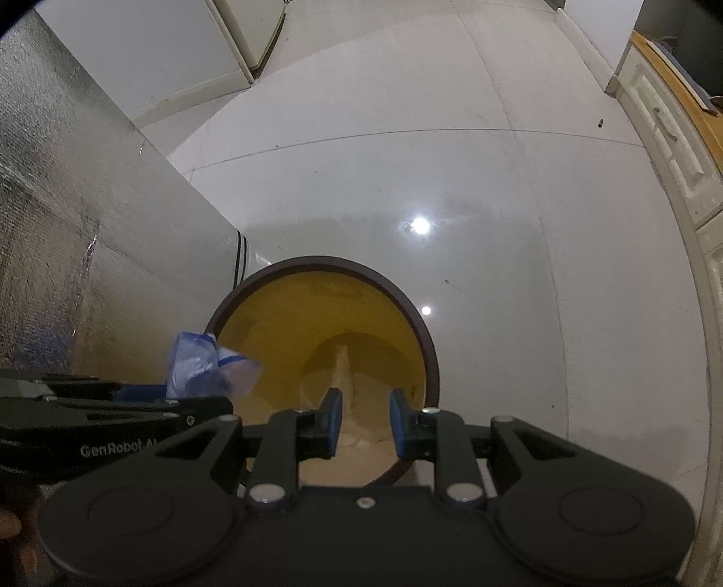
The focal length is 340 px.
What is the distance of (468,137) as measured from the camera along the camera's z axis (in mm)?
657

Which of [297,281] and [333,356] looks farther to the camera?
[333,356]

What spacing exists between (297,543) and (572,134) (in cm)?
90.7

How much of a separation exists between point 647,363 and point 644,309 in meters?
0.110

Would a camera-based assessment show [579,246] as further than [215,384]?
Yes

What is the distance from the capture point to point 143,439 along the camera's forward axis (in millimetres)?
99

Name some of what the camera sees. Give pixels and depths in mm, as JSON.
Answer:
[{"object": "bin", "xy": [434, 361], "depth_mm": 298}, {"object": "wrapper", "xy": [204, 366], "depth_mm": 191}]

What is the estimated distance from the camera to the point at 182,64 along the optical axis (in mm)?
663

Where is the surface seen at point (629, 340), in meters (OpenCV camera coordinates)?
(0.502, 0.053, 0.509)

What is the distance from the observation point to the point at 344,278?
0.353 meters

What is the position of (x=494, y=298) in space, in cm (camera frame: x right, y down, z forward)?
(22.0, -2.7, 56.8)

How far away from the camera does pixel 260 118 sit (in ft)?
2.488

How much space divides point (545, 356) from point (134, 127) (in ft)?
2.377

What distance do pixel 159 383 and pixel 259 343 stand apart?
0.500 feet

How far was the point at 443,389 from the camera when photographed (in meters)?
0.544

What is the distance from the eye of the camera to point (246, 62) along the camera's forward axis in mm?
750

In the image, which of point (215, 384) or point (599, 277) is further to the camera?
point (599, 277)

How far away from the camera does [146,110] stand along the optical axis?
79.6 centimetres
